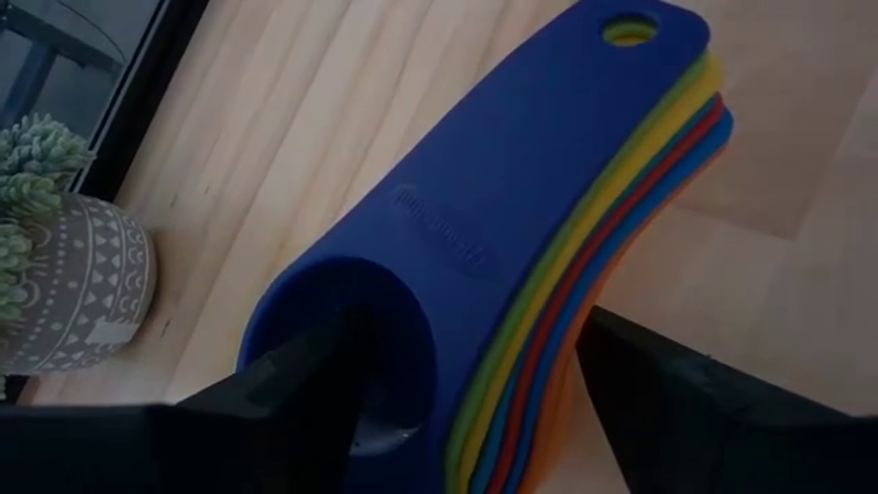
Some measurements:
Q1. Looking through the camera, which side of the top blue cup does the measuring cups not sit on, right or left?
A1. Left

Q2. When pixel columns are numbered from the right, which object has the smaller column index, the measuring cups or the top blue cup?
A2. The measuring cups

